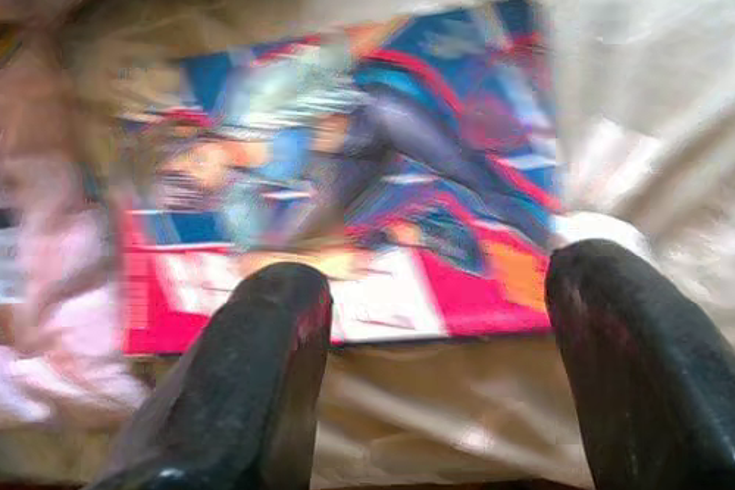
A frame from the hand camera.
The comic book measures 0.152 m across.
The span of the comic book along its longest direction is 0.216 m.
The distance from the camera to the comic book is 0.273 m.
